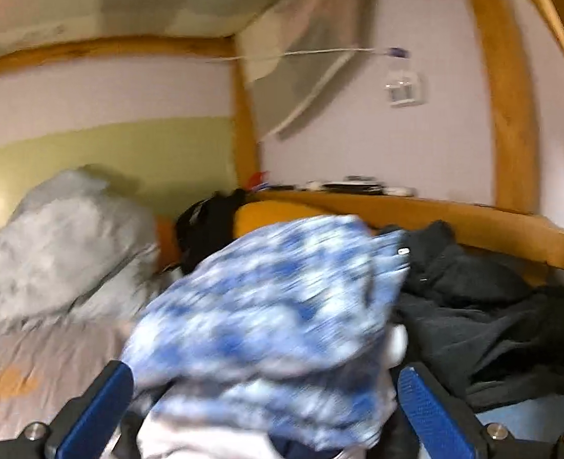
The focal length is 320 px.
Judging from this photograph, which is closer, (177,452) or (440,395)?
(440,395)

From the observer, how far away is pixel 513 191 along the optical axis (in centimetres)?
40.8

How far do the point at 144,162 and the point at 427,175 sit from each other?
0.937m

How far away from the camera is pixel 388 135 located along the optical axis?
71.0 centimetres

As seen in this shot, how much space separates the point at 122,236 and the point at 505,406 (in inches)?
31.45

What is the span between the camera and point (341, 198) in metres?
0.762

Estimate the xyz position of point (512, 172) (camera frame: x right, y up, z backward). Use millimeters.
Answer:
(370, 106, -402)

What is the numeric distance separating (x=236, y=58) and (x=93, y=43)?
0.559 m

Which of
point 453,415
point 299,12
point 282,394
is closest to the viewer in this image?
point 453,415

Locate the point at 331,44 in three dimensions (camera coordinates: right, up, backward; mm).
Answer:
(128, 471, -688)

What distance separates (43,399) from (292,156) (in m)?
0.989

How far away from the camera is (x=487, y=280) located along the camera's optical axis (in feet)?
1.318

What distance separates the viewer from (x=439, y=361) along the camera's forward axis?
0.270 meters

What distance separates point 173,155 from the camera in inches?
44.22

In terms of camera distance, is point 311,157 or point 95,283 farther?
point 311,157

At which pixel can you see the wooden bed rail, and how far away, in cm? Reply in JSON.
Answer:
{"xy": [525, 234], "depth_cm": 38.8}

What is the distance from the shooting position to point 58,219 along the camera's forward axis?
2.060 ft

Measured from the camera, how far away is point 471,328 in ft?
0.932
